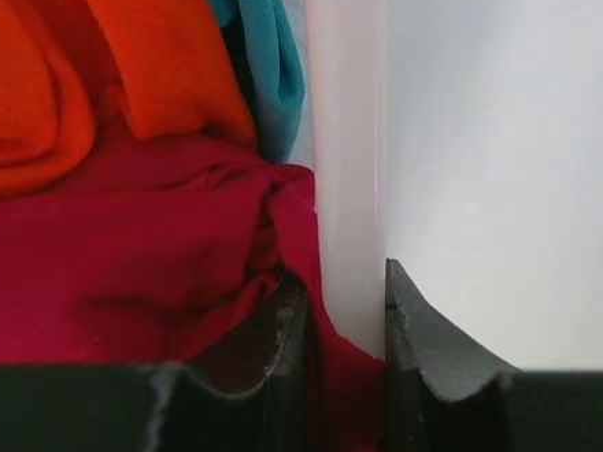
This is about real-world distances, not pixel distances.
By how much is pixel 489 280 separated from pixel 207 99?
5.55 inches

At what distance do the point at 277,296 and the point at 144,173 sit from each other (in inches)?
2.10

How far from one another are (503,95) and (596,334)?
4.63 inches

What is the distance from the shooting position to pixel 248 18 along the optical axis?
0.14 m

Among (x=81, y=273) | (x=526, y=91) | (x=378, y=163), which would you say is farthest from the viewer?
(x=526, y=91)

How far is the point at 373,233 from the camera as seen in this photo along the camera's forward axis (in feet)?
0.33

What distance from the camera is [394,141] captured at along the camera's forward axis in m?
0.20

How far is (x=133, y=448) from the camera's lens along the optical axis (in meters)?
0.03

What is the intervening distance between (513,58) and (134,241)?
0.448ft

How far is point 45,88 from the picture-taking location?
13.7 centimetres

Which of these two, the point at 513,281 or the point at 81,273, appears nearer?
the point at 81,273

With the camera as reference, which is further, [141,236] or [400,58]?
[400,58]

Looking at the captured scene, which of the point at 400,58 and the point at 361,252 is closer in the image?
the point at 361,252

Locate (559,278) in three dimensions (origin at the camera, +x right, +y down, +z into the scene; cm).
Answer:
(10.8, 2.2, 21.4)

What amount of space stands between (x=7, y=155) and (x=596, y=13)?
181mm

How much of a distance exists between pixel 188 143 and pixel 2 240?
0.161 ft

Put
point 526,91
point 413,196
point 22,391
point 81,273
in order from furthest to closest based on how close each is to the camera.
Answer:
1. point 413,196
2. point 526,91
3. point 81,273
4. point 22,391

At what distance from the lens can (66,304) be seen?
0.13 m

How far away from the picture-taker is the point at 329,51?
85 millimetres

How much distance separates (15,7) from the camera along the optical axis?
134mm

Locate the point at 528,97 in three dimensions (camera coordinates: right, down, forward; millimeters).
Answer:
(81, -46, 183)

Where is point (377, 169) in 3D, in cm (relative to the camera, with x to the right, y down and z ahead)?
(1.4, -1.0, 9.4)

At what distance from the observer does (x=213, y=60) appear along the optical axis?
0.14 metres
